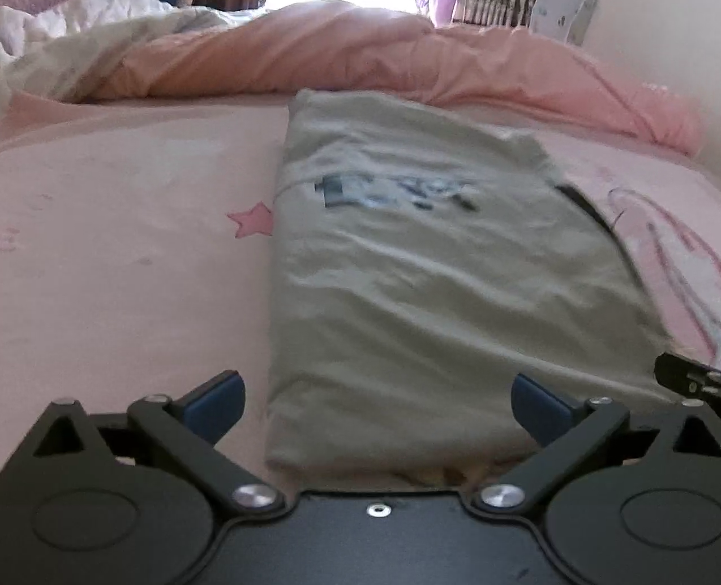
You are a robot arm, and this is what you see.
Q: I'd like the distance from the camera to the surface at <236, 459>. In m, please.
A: 0.194
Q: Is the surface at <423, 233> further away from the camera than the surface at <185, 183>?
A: No
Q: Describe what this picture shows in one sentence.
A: A folded grey garment lies on a pink bed in front of a dark gripper, with rumpled bedding behind it.
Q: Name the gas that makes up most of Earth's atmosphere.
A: Nitrogen
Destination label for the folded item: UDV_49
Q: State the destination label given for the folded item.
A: The destination label is UDV_49.
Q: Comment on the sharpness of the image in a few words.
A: Slightly soft and blurry
